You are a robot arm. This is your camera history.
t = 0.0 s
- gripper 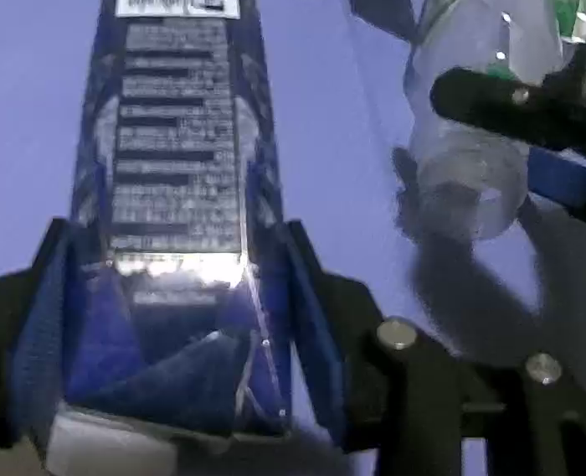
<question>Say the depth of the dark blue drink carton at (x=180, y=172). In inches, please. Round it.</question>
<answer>Roughly 4 inches</answer>
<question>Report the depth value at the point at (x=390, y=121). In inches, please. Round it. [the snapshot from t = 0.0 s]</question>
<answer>Roughly 8 inches</answer>
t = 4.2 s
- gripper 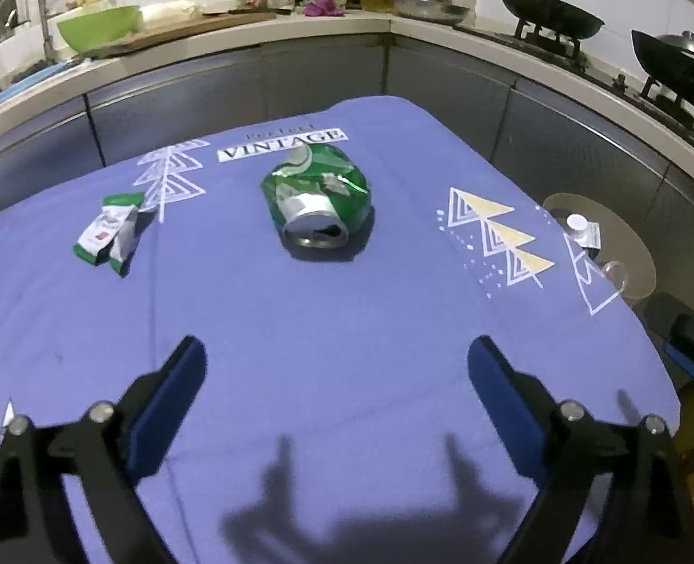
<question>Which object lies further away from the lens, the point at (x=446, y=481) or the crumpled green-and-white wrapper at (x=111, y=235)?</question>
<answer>The crumpled green-and-white wrapper at (x=111, y=235)</answer>
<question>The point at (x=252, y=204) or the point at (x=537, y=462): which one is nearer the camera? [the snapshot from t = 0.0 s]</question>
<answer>The point at (x=537, y=462)</answer>
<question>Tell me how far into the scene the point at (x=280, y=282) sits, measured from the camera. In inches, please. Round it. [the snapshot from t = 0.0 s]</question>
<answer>Roughly 4 inches</answer>
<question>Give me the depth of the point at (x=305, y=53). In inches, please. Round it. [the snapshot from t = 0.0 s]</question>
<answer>Roughly 8 inches</answer>
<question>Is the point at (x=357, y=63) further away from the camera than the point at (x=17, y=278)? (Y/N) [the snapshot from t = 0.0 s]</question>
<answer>Y</answer>
